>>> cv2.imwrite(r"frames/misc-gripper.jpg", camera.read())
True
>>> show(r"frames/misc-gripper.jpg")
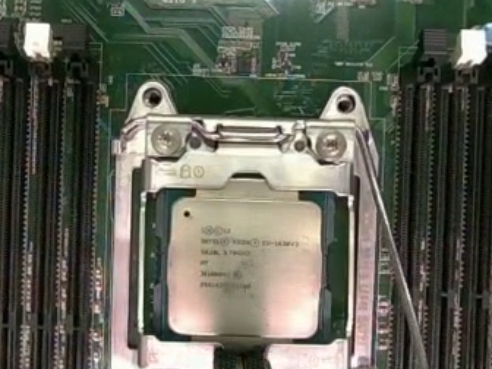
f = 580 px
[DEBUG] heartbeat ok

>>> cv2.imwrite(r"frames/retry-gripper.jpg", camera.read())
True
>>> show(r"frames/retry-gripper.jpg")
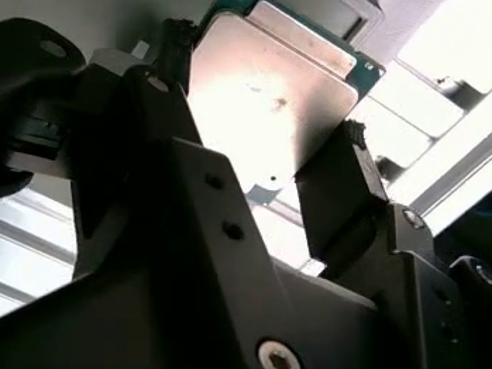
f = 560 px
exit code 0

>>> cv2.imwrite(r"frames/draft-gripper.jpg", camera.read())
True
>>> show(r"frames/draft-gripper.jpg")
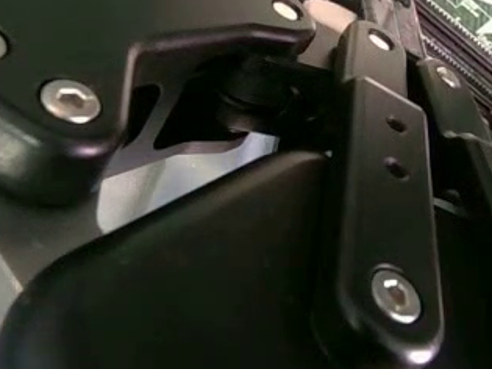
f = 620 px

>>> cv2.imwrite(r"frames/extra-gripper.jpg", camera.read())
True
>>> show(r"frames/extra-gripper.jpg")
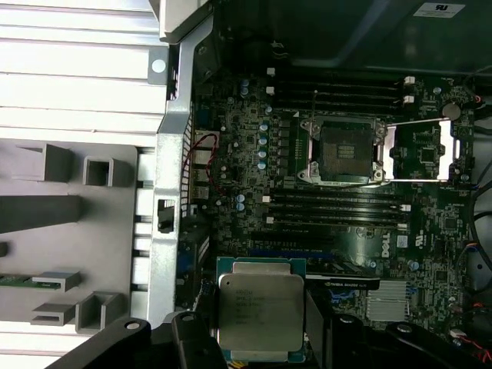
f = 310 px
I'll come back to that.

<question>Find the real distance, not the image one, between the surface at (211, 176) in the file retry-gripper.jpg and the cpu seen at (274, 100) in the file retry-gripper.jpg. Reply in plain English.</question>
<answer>A straight line from the surface at (211, 176) in the file retry-gripper.jpg to the cpu seen at (274, 100) in the file retry-gripper.jpg would be 2.4 in long.</answer>
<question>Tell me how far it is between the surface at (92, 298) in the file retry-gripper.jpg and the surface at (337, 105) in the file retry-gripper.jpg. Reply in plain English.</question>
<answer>As the crow flies, the surface at (92, 298) in the file retry-gripper.jpg to the surface at (337, 105) in the file retry-gripper.jpg is 3.8 in.</answer>
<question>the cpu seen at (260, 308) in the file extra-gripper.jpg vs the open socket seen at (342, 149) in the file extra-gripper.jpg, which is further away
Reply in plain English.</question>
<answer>Measured from the camera, the farther of the cpu seen at (260, 308) in the file extra-gripper.jpg and the open socket seen at (342, 149) in the file extra-gripper.jpg is the open socket.</answer>
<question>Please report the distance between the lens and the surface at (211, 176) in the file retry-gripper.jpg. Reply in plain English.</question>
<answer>The distance between the lens and the surface at (211, 176) in the file retry-gripper.jpg is 3.7 in.</answer>
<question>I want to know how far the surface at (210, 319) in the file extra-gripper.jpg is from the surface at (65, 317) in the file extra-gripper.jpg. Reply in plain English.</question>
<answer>The real-world distance between the surface at (210, 319) in the file extra-gripper.jpg and the surface at (65, 317) in the file extra-gripper.jpg is approximately 11.0 in.</answer>
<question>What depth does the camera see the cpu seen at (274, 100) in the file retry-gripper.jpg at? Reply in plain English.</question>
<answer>The cpu seen at (274, 100) in the file retry-gripper.jpg lies at roughly 5.8 in from the camera.</answer>
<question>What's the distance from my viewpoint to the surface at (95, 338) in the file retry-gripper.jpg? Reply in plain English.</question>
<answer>Relative to the camera, the surface at (95, 338) in the file retry-gripper.jpg sits at a depth of 2.6 in.</answer>
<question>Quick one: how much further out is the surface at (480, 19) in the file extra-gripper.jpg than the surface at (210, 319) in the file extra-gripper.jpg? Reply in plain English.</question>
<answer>Depth-wise, the surface at (480, 19) in the file extra-gripper.jpg exceeds the surface at (210, 319) in the file extra-gripper.jpg by 4.3 in.</answer>
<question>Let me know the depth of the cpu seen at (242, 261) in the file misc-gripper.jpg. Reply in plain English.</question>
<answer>The distance from the camera to the cpu seen at (242, 261) in the file misc-gripper.jpg is 6.5 in.</answer>
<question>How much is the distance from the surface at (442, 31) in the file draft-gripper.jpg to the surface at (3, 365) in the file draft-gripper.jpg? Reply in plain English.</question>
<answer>A straight line from the surface at (442, 31) in the file draft-gripper.jpg to the surface at (3, 365) in the file draft-gripper.jpg would be 6.1 in long.</answer>
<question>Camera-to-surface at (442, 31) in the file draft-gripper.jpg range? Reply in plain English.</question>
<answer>The depth of the surface at (442, 31) in the file draft-gripper.jpg is 7.0 in.</answer>
